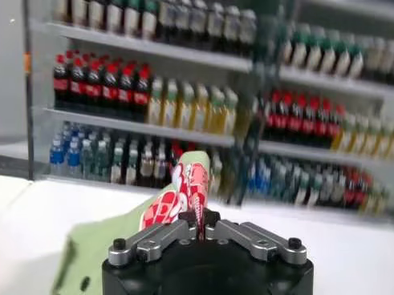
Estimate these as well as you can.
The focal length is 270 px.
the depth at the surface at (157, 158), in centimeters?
131.1
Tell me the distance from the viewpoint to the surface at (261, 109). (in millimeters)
1182
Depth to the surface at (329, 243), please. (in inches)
22.0
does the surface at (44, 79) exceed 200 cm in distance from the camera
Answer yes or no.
no
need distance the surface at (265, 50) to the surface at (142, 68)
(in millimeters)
582
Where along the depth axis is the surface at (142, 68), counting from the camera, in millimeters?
1300
